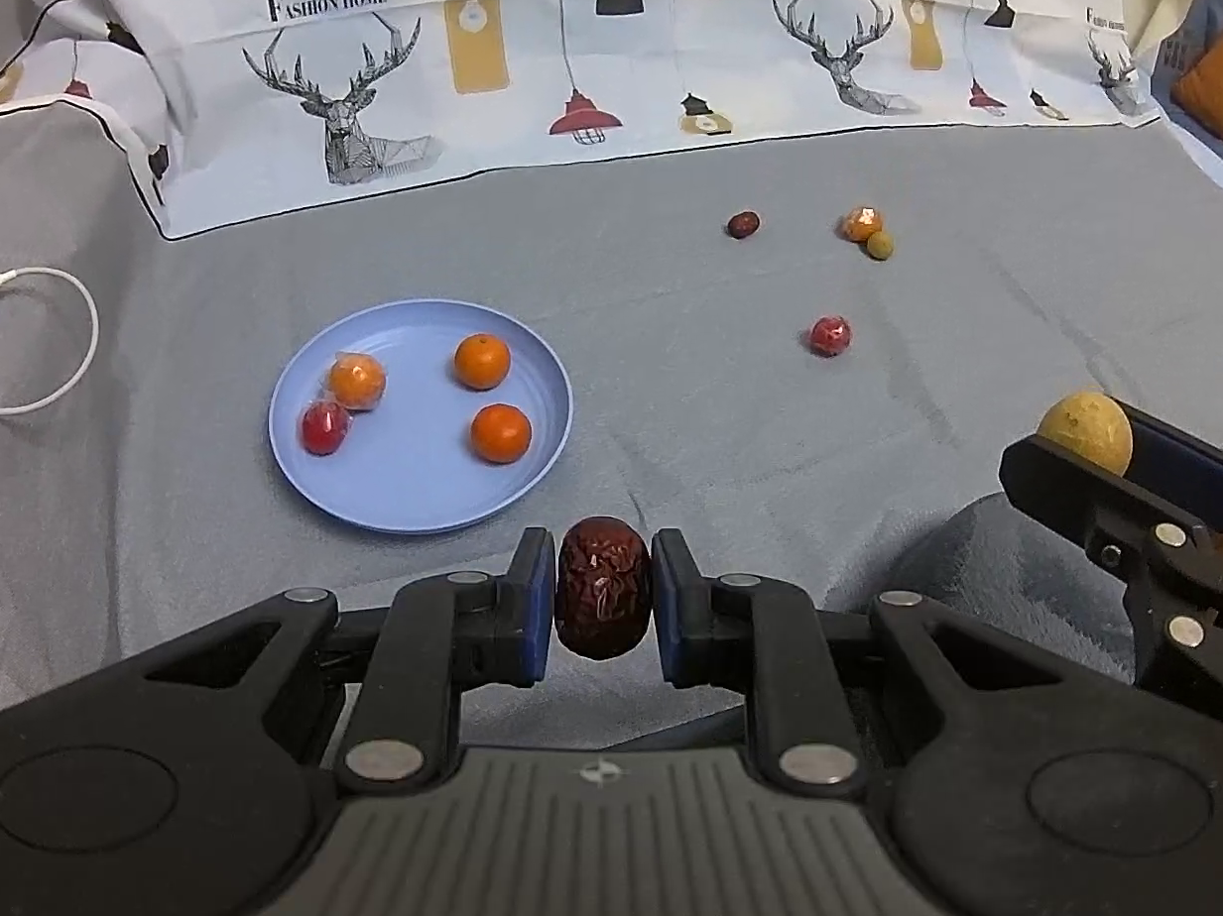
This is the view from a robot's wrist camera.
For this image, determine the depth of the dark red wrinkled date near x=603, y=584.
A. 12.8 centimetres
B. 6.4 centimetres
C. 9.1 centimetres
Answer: A
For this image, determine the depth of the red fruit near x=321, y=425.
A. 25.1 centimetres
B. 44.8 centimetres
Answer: B
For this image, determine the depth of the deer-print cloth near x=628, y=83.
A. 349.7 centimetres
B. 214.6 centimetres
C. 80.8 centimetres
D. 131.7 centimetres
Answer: C
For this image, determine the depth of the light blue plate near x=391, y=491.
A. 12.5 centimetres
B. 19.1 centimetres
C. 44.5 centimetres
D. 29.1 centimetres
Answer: C
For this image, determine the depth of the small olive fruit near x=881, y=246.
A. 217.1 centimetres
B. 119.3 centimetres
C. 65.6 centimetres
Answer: C
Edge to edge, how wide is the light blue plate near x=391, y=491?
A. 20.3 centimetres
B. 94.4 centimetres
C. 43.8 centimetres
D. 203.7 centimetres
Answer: A
